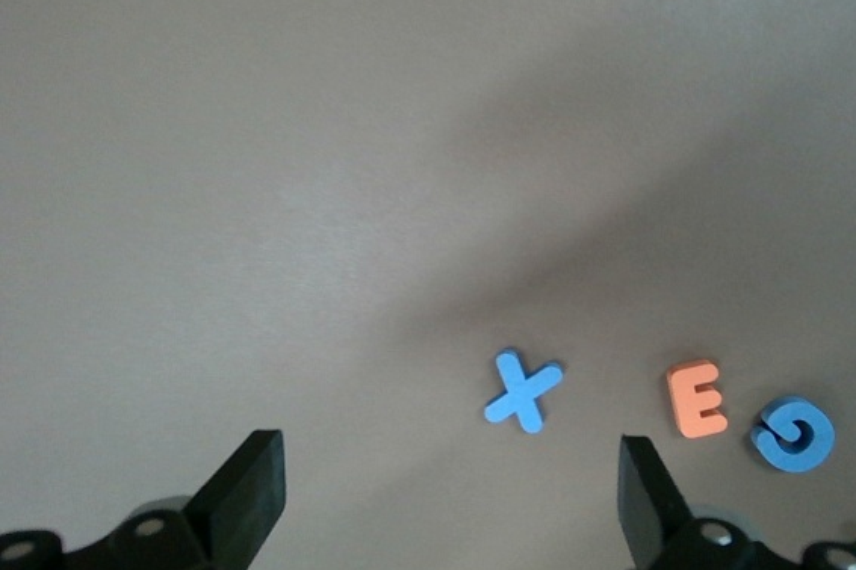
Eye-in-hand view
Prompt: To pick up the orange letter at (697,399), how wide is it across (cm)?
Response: 2.1

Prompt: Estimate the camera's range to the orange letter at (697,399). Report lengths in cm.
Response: 25.5

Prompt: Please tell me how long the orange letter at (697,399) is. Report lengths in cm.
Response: 3.3

